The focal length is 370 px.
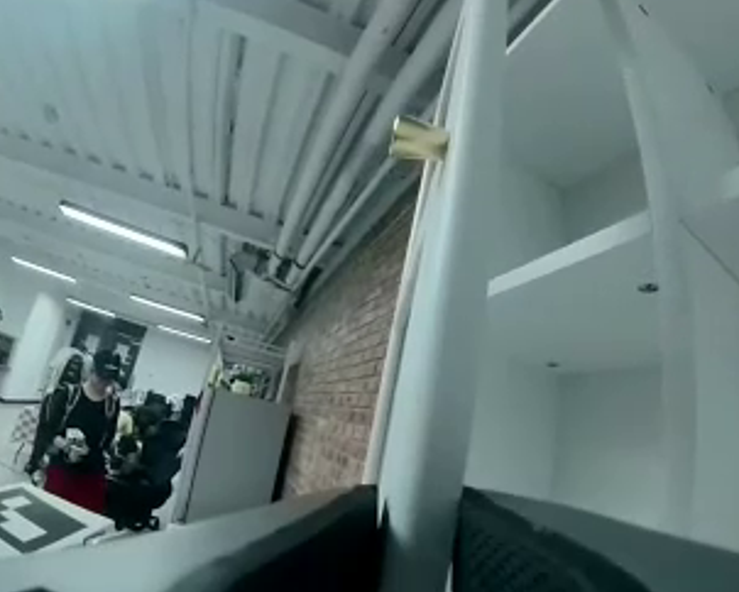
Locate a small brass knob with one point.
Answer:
(417, 135)

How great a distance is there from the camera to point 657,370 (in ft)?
1.00

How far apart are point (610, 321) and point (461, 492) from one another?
0.22 meters

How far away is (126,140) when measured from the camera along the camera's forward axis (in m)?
2.28

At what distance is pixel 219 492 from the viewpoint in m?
1.92

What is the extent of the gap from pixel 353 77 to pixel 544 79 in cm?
89.5

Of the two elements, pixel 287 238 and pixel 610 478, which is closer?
pixel 610 478

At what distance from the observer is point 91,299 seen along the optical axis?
4307 mm

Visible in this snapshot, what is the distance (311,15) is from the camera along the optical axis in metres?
1.22

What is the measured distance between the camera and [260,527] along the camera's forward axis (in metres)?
0.07

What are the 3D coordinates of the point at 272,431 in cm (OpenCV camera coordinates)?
(-59.5, 81.3, 214.4)

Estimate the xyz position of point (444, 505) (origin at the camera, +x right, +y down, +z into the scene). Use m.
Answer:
(0.020, 0.059, 0.094)

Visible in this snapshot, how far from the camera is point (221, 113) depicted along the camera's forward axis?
191.4cm

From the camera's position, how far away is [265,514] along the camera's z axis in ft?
0.26

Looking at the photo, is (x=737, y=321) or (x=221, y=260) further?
(x=221, y=260)

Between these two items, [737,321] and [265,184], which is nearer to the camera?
[737,321]

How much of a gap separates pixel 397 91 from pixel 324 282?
1919 millimetres

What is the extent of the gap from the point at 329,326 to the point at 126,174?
6.922ft
